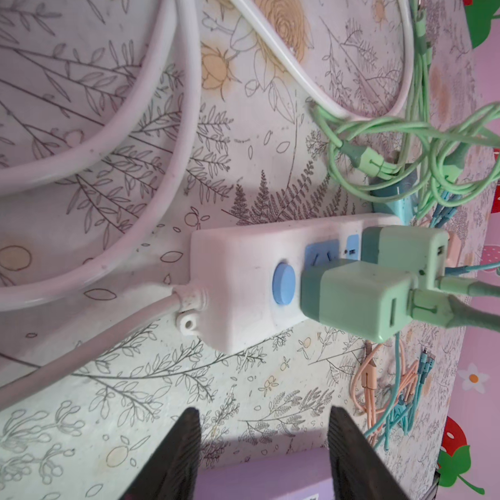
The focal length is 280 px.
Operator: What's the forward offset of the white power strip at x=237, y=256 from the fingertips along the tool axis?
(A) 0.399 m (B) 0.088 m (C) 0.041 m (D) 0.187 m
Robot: (C) 0.041 m
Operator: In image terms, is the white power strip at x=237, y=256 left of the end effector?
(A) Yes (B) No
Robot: (A) Yes
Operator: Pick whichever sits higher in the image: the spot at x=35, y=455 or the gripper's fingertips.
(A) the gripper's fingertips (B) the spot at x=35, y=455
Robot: (A) the gripper's fingertips
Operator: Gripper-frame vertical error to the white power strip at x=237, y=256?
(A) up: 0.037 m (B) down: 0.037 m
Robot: (A) up: 0.037 m
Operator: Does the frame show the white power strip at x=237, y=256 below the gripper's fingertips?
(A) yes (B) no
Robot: (B) no
